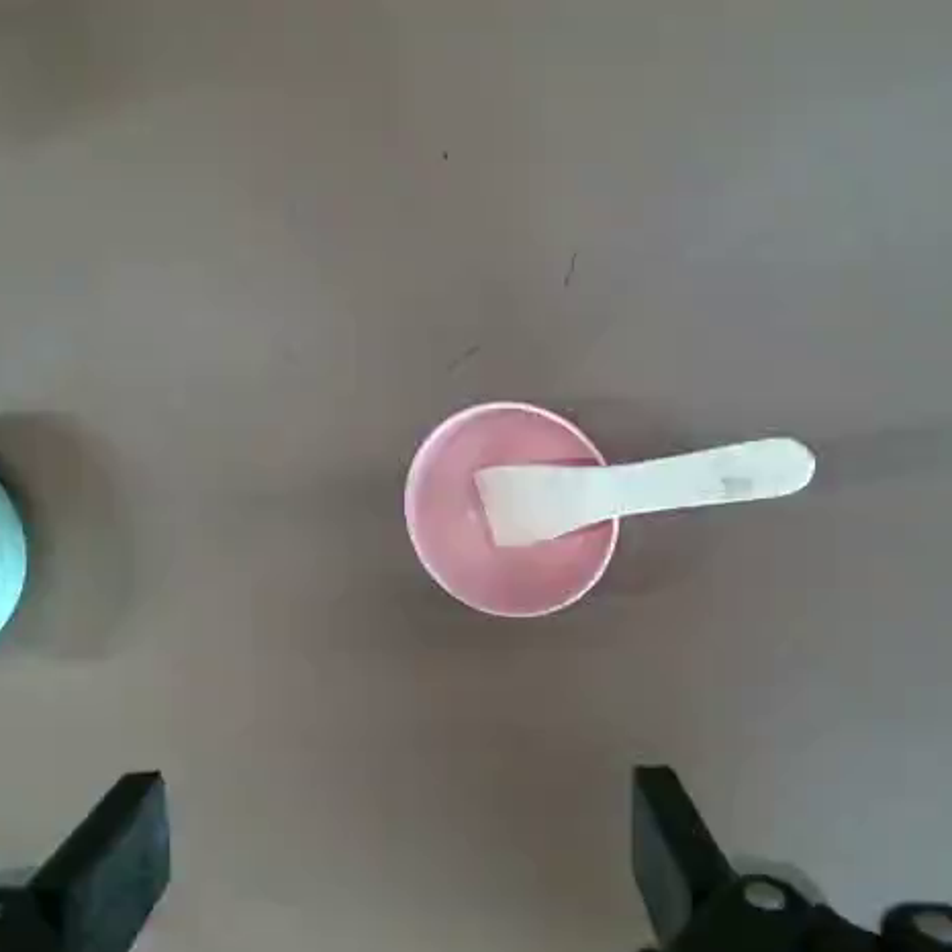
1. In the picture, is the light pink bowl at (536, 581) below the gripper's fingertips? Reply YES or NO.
NO.
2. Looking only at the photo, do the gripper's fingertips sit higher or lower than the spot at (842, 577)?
Lower.
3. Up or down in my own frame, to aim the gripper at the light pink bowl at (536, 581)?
Down.
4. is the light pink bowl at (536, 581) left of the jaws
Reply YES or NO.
NO.
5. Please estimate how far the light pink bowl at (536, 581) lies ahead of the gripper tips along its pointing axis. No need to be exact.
30 cm forward.
